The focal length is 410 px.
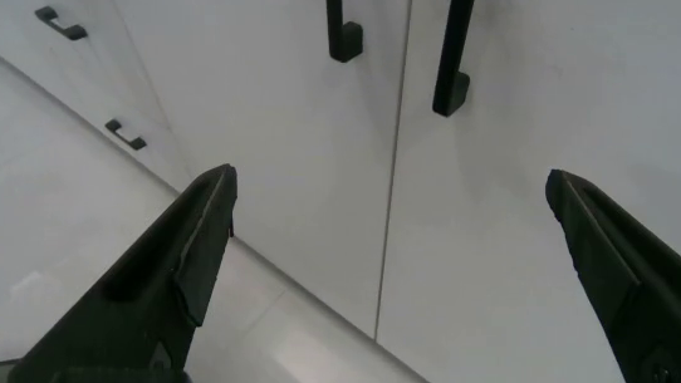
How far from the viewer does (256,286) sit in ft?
2.62

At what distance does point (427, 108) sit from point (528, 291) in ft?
0.54

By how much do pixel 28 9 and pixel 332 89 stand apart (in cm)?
78.7

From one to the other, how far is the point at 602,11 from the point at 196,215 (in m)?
0.18

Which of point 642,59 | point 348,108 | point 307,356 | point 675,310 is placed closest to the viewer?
point 675,310

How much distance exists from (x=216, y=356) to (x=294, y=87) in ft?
1.84

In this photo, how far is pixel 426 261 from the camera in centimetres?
38.0

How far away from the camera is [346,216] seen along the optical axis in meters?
0.43

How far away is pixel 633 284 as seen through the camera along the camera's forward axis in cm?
7.8

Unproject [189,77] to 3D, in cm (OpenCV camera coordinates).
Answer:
(-17.3, -13.2, 48.2)

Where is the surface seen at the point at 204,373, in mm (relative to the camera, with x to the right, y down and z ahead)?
(-232, 312, 718)

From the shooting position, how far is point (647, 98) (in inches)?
6.96

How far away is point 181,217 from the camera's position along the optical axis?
96 millimetres

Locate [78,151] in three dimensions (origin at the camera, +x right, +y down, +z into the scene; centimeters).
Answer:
(-66.1, -10.2, 107.6)

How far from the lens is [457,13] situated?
0.18 m

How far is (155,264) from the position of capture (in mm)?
85

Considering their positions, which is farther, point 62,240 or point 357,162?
point 62,240

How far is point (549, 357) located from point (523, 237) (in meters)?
0.14

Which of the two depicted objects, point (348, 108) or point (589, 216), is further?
point (348, 108)

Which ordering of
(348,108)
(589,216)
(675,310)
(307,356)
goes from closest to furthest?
1. (675,310)
2. (589,216)
3. (348,108)
4. (307,356)

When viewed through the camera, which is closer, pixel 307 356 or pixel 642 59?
pixel 642 59

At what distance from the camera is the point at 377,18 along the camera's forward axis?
0.25 metres
